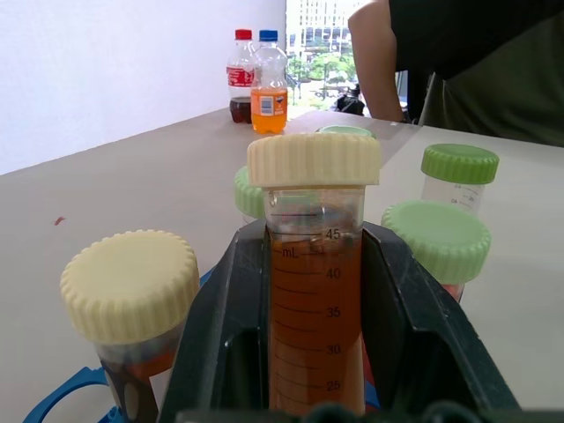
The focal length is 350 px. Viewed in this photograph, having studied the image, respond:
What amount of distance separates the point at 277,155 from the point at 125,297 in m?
0.053

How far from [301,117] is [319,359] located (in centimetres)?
74.3

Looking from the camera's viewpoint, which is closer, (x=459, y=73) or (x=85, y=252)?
(x=85, y=252)

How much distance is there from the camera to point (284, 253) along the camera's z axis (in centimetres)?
8.7

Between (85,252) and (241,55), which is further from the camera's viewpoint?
(241,55)

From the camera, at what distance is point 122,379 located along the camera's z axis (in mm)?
104

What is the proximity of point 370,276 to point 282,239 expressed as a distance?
0.024 metres

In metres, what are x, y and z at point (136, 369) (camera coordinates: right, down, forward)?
(-0.043, 0.046, 0.101)

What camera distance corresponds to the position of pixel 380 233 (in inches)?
3.67

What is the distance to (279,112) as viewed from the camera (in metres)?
0.602

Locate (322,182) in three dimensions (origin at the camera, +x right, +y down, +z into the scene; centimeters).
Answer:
(0.9, -0.7, 7.9)

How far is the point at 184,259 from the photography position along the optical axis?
0.096m

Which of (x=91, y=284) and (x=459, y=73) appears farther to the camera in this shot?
(x=459, y=73)

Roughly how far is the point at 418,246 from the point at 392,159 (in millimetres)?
470

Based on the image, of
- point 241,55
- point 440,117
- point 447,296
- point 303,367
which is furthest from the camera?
point 440,117

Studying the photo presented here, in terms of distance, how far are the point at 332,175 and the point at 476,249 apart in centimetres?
5.8

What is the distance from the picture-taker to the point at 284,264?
0.286ft

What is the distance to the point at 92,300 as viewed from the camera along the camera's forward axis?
89mm

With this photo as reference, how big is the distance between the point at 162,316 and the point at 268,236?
0.036 metres

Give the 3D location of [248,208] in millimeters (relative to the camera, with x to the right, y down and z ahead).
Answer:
(-13, -2, 138)

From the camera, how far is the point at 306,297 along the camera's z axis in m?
0.086

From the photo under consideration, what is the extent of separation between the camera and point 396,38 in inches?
29.00

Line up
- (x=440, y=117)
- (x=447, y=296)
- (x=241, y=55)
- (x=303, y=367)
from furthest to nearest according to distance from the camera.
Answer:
(x=440, y=117)
(x=241, y=55)
(x=303, y=367)
(x=447, y=296)
